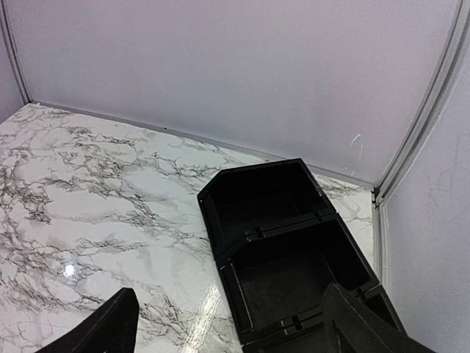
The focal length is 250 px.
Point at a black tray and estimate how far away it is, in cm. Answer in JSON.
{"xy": [247, 200], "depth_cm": 43.9}
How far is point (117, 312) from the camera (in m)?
0.08
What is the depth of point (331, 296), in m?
0.09
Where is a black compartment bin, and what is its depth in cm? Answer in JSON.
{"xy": [307, 342], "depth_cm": 26.8}
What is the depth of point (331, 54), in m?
0.38
